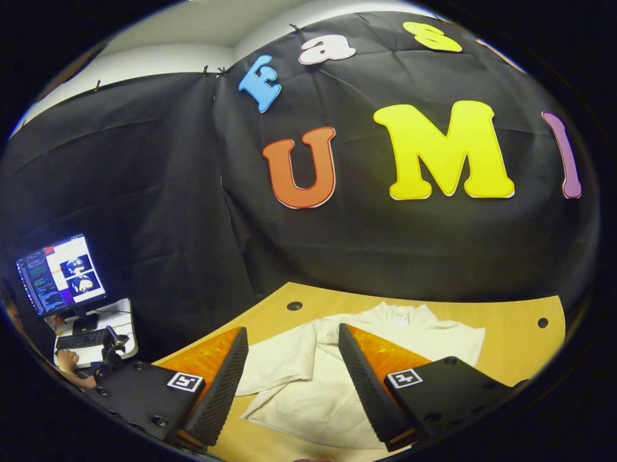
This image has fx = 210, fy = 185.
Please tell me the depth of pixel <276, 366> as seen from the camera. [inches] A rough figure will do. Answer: 15 inches
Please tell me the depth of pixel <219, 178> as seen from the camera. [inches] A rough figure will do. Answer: 35 inches
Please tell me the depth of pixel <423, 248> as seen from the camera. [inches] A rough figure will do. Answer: 21 inches
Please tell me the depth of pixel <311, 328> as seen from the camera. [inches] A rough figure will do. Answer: 21 inches
